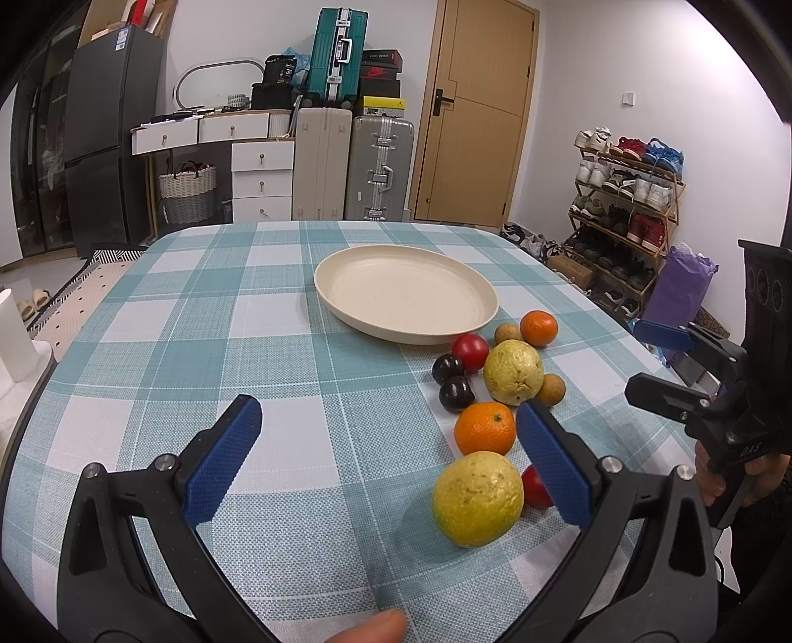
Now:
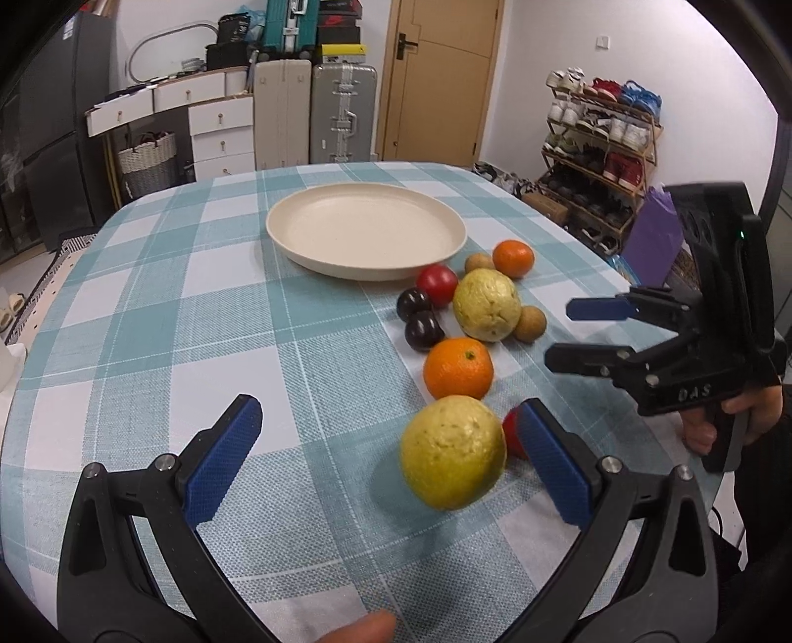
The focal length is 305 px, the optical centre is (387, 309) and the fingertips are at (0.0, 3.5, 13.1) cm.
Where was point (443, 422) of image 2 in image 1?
[473, 472]
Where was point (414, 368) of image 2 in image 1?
[446, 426]
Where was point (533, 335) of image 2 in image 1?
[553, 401]
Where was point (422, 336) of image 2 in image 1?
[455, 398]
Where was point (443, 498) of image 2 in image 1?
[469, 535]
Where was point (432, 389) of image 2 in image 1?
[462, 446]
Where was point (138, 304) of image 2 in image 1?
[184, 337]
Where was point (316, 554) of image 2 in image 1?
[347, 581]
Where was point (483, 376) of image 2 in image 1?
[507, 436]
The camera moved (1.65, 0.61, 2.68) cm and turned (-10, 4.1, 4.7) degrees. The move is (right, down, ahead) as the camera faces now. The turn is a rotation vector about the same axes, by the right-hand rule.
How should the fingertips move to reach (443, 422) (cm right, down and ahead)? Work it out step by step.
Match in image 1: (473, 472)
Lens distortion: too large to triangulate
Depth by eye ≈ 13.0 cm
Right of the camera ≈ 2.5 cm
Down from the camera ≈ 5.1 cm
Offset = (right, down, depth) - fingertips = (2.5, 5.1, 13.0) - (0.0, 3.5, 13.1) = (2.5, 1.6, -0.1) cm
Between the fingers? maybe
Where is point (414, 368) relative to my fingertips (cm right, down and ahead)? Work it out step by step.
Match in image 1: (446, 426)
Lens distortion: too large to triangulate
Depth by eye ≈ 21.9 cm
Right of the camera = (x - centre x) · depth / focal length = (414 - 387) · 21.9 / 305 = 1.9 cm
Down from the camera = (y - centre y) · depth / focal length = (368 - 309) · 21.9 / 305 = 4.2 cm
Offset = (right, down, depth) - fingertips = (1.9, 4.2, 21.9) - (0.0, 3.5, 13.1) = (1.9, 0.7, 8.8) cm
Between the fingers? no
